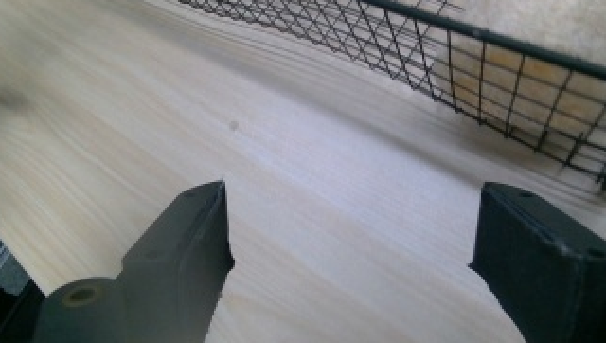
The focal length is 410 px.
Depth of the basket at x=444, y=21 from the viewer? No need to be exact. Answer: Roughly 5 inches from the viewpoint.
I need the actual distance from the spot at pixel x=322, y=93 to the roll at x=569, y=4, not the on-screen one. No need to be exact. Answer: They're about 5 inches apart.
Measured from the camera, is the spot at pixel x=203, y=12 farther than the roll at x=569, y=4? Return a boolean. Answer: True
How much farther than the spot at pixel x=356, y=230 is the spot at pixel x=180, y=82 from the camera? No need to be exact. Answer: Something like 3 inches.
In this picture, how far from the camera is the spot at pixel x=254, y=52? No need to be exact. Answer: That's 10 inches.
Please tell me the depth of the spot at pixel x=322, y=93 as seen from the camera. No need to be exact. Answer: 9 inches.
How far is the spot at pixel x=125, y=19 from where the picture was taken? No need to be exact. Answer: I'd estimate 13 inches.
